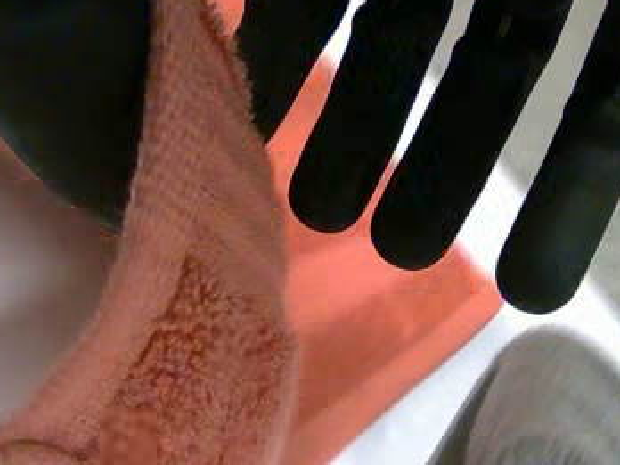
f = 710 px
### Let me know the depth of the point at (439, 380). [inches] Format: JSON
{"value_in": 12.8}

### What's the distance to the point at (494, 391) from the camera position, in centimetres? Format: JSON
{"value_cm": 29.5}

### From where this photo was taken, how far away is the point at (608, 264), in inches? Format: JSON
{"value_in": 24.3}

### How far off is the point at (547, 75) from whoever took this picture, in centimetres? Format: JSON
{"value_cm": 59.9}

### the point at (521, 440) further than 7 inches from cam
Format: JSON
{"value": true}

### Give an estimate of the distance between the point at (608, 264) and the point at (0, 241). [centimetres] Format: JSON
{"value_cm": 53.6}

